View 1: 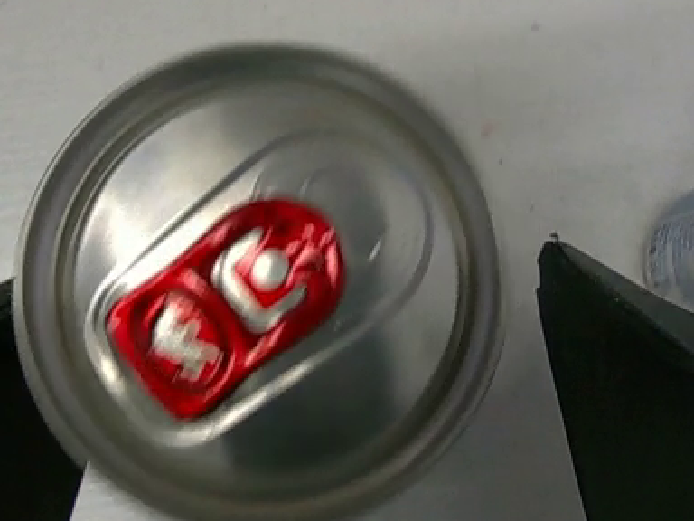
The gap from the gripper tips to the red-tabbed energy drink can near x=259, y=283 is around 8cm.
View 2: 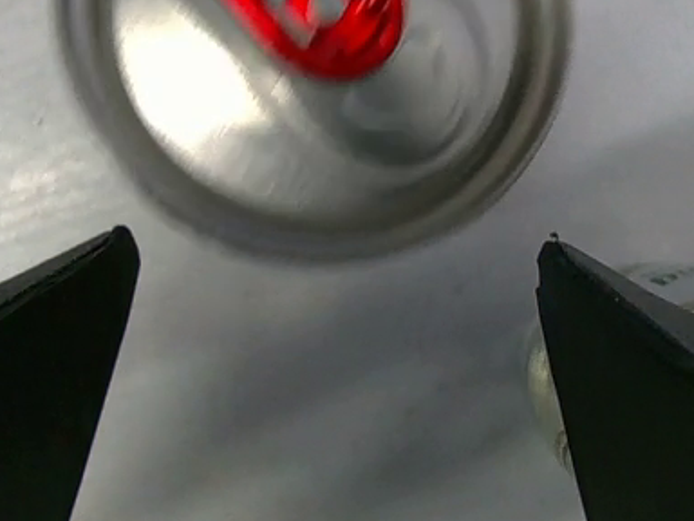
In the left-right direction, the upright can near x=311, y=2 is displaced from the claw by 1cm left.
